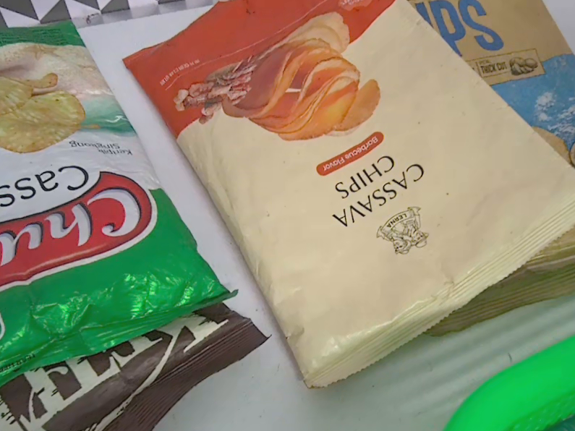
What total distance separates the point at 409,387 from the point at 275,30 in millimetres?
270

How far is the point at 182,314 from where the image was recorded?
257mm

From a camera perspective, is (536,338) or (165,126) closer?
(536,338)

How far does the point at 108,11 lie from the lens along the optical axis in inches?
18.09

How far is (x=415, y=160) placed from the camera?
12.45 inches

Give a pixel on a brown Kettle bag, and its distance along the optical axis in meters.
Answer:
(61, 423), 0.226 meters

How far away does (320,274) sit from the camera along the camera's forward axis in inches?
11.55

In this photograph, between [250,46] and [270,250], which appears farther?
[250,46]

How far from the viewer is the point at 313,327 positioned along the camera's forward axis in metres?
0.28

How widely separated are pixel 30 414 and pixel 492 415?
208 millimetres

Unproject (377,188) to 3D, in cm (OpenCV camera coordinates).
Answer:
(5.8, -1.4, 31.4)

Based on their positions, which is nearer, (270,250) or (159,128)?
(270,250)

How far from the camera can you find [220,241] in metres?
0.33

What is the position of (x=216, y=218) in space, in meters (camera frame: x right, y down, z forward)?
(-0.047, 0.005, 0.335)

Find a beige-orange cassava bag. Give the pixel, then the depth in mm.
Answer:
(363, 182), 318 mm

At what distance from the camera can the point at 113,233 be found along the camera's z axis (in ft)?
0.90

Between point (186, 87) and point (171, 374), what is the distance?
8.46 inches

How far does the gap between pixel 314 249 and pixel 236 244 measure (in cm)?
5.2

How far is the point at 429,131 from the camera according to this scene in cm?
32.2
